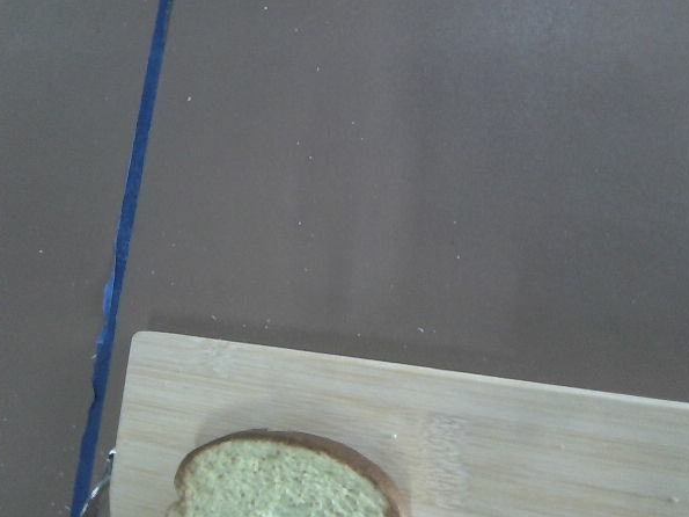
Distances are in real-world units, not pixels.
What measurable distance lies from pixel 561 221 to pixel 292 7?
18.4 centimetres

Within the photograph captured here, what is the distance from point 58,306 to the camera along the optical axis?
0.31 meters

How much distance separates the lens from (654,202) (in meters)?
0.24

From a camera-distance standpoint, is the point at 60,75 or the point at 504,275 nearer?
the point at 504,275

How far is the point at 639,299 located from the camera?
9.15 inches

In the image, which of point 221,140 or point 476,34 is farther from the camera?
point 221,140

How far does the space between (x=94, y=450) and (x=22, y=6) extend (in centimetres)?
28.7

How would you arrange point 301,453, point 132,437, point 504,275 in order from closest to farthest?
point 301,453
point 504,275
point 132,437

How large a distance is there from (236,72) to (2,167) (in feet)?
0.55

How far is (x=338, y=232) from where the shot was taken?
27.3cm

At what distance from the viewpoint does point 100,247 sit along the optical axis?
311 millimetres

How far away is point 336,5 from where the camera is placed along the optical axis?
0.29 meters

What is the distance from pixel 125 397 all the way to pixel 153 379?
0.060 ft

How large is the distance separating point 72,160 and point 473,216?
240mm

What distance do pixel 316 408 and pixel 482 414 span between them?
7.5 centimetres

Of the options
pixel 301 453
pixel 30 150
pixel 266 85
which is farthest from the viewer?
pixel 30 150

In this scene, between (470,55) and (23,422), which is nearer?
(470,55)

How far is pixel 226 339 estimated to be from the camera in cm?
28.2

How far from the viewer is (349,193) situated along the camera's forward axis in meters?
0.27

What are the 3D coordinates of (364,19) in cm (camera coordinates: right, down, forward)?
(1.0, -12.7, 28.3)

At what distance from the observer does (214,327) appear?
0.28m

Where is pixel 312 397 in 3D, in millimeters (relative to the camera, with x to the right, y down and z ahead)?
(-15, 65, 251)

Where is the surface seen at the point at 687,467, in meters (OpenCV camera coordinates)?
(0.135, 0.082, 0.210)
